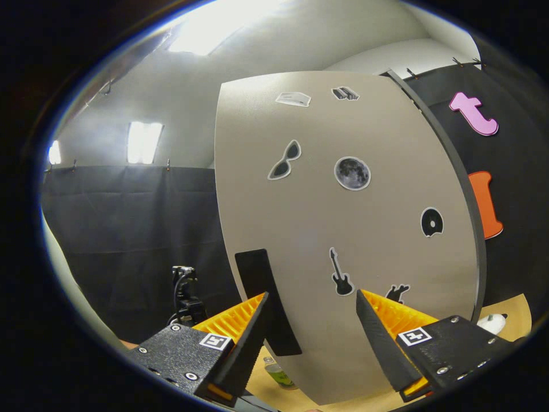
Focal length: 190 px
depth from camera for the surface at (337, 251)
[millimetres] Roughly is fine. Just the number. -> 169
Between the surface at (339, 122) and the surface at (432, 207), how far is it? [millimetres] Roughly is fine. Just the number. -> 177
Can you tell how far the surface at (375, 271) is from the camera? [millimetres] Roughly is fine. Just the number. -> 159
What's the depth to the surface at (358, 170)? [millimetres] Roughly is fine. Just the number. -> 191
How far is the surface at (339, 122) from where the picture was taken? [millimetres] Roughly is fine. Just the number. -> 211
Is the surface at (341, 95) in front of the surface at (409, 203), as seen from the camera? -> No
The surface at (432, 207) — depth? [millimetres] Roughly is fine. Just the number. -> 164
